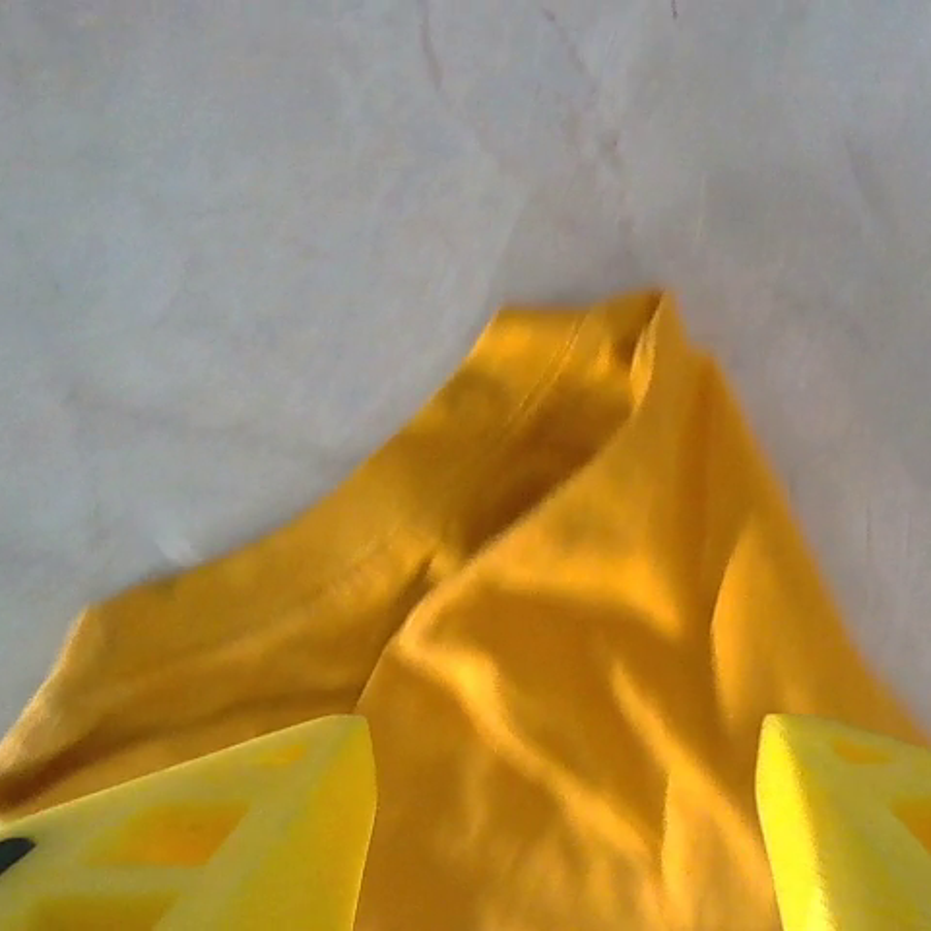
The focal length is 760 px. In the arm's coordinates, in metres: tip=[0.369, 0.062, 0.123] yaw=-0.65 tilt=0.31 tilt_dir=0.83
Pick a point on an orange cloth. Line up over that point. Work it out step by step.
Orange cloth: at (563, 596)
Where the gripper would land: (552, 572)
Gap right in the picture ~ 0.002 m
Gap up in the picture ~ -0.008 m
Picture right, in the arm's axes = (cos(yaw), sin(yaw)) = (cos(-0.65), sin(-0.65)) = (0.796, -0.605)
Picture up, in the arm's axes = (-sin(yaw), cos(yaw)) = (0.605, 0.796)
Move = gap right * picture right + gap up * picture up = 0.002 * (0.796, -0.605) + (-0.008) * (0.605, 0.796) = (-0.003, -0.008) m
New position = tip + move = (0.369, 0.062) + (-0.003, -0.008) = (0.366, 0.054) m
Distance to move = sqrt((-0.003)**2 + (-0.008)**2) = 0.009 m
Lined up before the move (within 0.02 m)? 0.009 < 0.02, so yes
